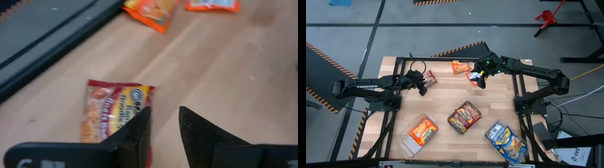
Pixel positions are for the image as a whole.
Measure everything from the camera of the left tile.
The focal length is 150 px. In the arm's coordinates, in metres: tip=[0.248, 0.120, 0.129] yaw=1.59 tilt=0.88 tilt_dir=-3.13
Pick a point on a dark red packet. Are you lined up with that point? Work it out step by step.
Dark red packet: pixel (114, 109)
Where the gripper would land if it went straight down: (157, 144)
Offset right in the picture ≈ -0.060 m
Offset up in the picture ≈ 0.037 m
Picture right, in the arm's axes = (cos(yaw), sin(yaw)) = (cos(1.59), sin(1.59)) = (-0.019, 1.000)
Picture up, in the arm's axes = (-sin(yaw), cos(yaw)) = (-1.000, -0.019)
Move = offset right × picture right + offset up × picture up = -0.060 × (-0.019, 1.000) + 0.037 × (-1.000, -0.019) = (-0.036, -0.061) m
New position = tip + move = (0.248, 0.120) + (-0.036, -0.061) = (0.212, 0.059) m
Length of the move = √((-0.036)² + (-0.061)²) = 0.071 m
Lined up (within 0.02 m)? 0.071 ≥ 0.02, so no
